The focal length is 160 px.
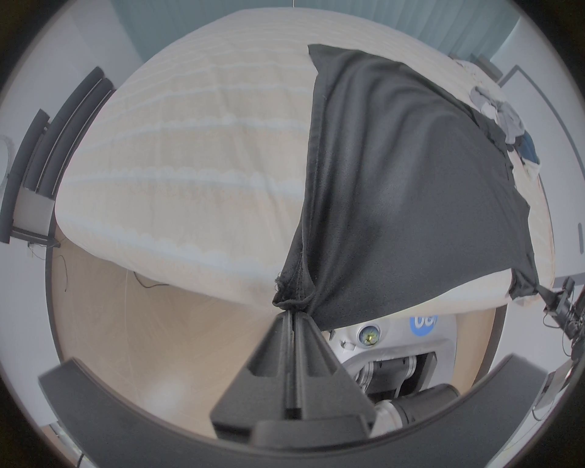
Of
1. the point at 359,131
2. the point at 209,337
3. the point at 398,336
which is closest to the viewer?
the point at 359,131

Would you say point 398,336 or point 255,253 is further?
point 398,336

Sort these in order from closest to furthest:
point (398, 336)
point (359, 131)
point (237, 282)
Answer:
point (237, 282) < point (359, 131) < point (398, 336)

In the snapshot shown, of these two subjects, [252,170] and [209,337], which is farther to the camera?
[209,337]

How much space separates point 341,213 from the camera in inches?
5.39

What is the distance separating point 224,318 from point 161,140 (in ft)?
1.854

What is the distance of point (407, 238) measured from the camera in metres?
0.142

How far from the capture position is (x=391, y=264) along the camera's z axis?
0.139 metres

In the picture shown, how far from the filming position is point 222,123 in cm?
15.1

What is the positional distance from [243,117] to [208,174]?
3.21 inches

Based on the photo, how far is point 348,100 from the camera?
0.509 ft

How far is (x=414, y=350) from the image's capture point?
0.253 meters

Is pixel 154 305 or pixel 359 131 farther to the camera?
pixel 154 305

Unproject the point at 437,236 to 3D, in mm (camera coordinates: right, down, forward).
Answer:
(167, 3, 141)

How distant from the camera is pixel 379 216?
14.2cm

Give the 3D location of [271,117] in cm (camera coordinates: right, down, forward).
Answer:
(-2.3, -13.2, 15.3)

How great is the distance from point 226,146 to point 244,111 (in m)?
0.056

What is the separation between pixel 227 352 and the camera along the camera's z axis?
19.27 inches

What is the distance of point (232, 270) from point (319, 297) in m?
0.075

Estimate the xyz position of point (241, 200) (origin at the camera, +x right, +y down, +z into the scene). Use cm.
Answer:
(-4.5, -3.0, 13.6)

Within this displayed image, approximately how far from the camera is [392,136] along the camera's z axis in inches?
6.00

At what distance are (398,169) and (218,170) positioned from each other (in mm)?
190

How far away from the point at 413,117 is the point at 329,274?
0.252m
